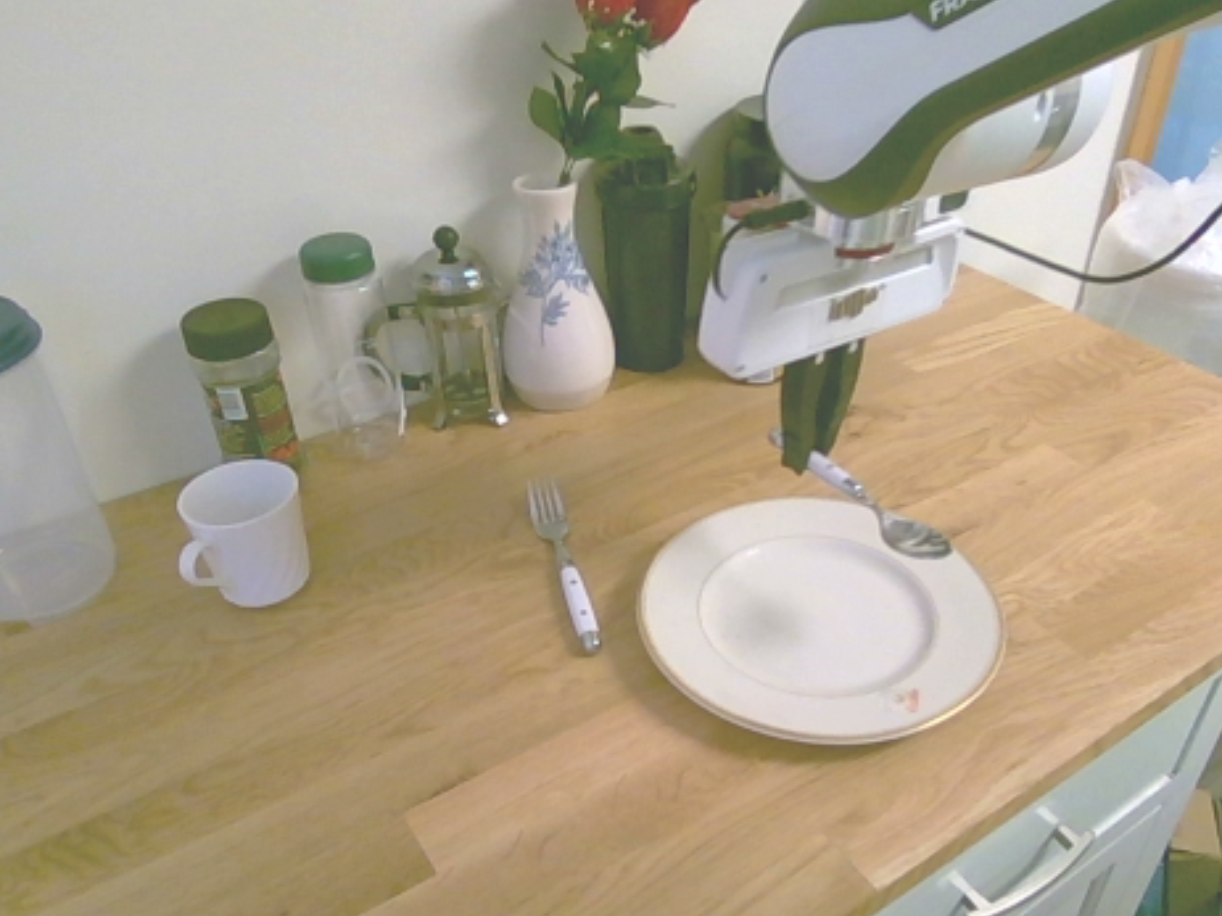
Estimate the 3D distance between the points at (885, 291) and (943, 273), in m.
0.054
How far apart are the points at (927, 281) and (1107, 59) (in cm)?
30.7
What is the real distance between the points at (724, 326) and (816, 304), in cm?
6.7
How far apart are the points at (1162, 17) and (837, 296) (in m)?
0.295
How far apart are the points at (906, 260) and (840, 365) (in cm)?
7.9
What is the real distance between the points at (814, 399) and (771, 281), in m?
0.115
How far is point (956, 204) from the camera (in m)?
0.644
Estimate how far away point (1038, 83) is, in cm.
39.3
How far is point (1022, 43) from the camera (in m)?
0.389
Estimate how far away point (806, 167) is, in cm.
47.2
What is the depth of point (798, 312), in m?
0.628
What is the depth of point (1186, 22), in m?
0.360
